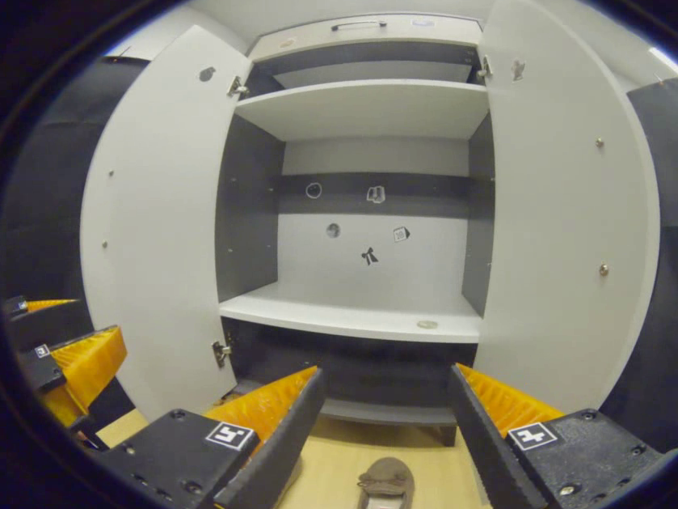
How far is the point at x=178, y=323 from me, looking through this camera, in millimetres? About 342 millimetres.
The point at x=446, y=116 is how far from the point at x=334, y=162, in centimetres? About 32.1 centimetres.
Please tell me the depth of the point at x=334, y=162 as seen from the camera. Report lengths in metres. About 0.670 metres.
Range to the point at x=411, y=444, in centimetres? About 38.4 centimetres.
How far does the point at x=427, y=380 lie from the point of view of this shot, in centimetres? About 47.7 centimetres.
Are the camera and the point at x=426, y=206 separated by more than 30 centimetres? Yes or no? Yes.
